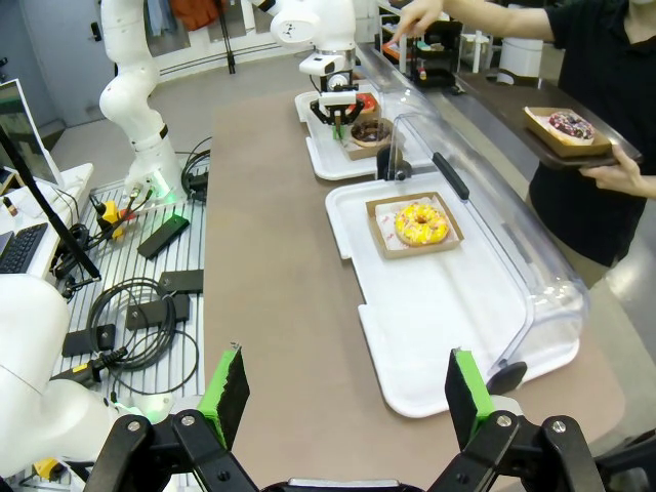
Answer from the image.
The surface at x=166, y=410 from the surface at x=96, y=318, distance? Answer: roughly 304 mm
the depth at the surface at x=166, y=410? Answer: 599 mm, roughly.
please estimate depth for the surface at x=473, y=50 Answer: 3047 mm or so.
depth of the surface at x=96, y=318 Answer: The depth is 731 mm.
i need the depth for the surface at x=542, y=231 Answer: Roughly 406 mm from the viewpoint.
